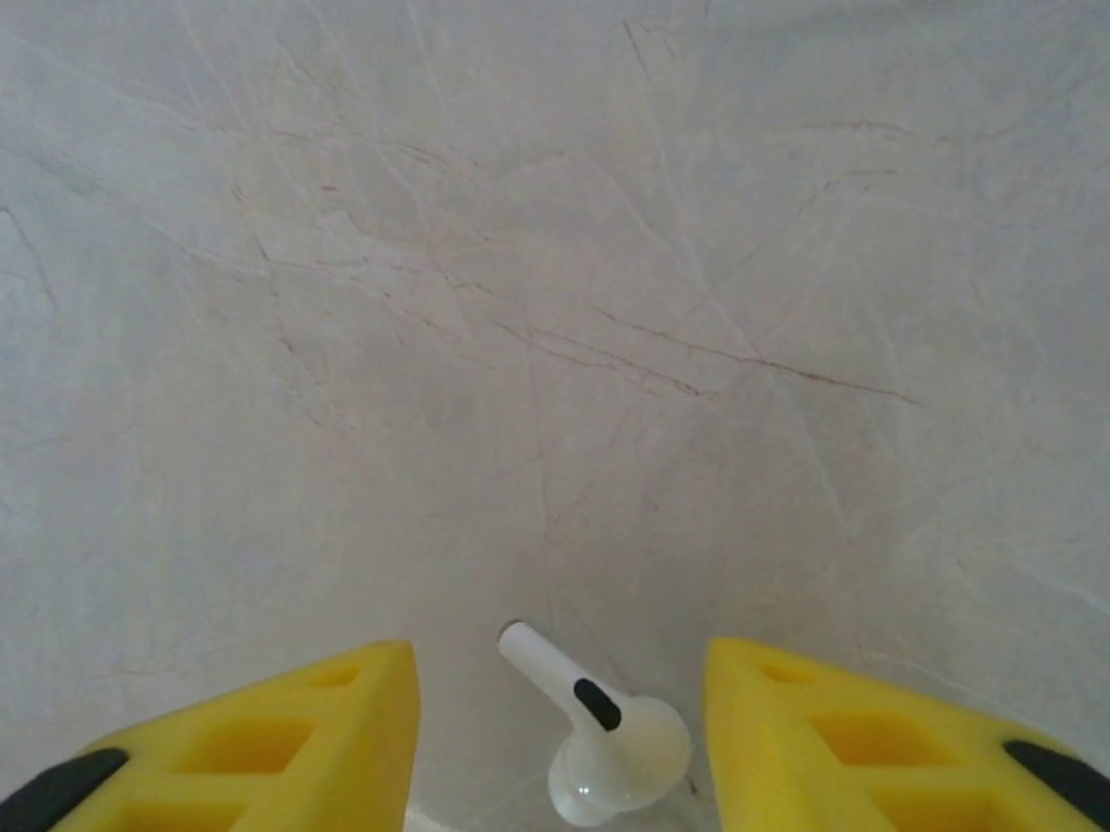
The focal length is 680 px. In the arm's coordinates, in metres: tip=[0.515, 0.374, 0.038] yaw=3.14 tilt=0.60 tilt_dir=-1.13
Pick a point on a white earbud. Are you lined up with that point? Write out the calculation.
White earbud: at (626, 753)
Going straight down, the gripper lands at: (583, 648)
Gap right in the image ≈ 0.007 m
Gap up in the image ≈ -0.012 m
Image right, in the arm's axes = (cos(yaw), sin(yaw)) = (cos(3.14), sin(3.14)) = (-1.000, 0.002)
Image up, in the arm's axes = (-sin(yaw), cos(yaw)) = (-0.002, -1.000)
Move = gap right × image right + gap up × image up = 0.007 × (-1.000, 0.002) + (-0.012) × (-0.002, -1.000) = (-0.007, 0.012) m
Goal = tip + move = (0.515, 0.374) + (-0.007, 0.012) = (0.508, 0.386) m
Length of the move = √((-0.007)² + 0.012²) = 0.014 m
Lined up (within 0.02 m)? 0.014 < 0.02, so yes
